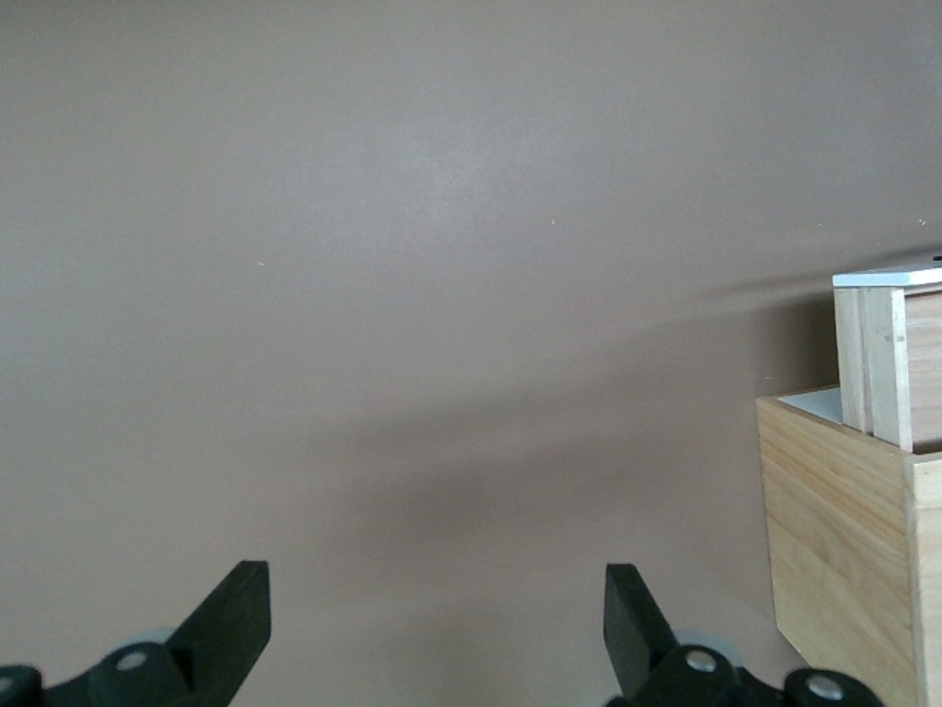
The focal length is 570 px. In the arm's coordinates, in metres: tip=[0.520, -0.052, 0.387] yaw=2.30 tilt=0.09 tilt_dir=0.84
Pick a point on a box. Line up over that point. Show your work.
Box: at (839, 516)
Spot straight below the gripper: (461, 351)
Gap right in the picture ≈ 0.314 m
Gap up in the picture ≈ -0.125 m
Picture right, in the arm's axes = (cos(yaw), sin(yaw)) = (cos(2.30), sin(2.30)) = (-0.666, 0.746)
Picture up, in the arm's axes = (-sin(yaw), cos(yaw)) = (-0.746, -0.666)
Move = gap right × picture right + gap up × picture up = 0.314 × (-0.666, 0.746) + (-0.125) × (-0.746, -0.666) = (-0.116, 0.317) m
Goal = tip + move = (0.520, -0.052) + (-0.116, 0.317) = (0.404, 0.265) m
Length of the move = √((-0.116)² + 0.317²) = 0.338 m
Lined up before the move (within 0.02 m)? 0.338 ≥ 0.02, so no
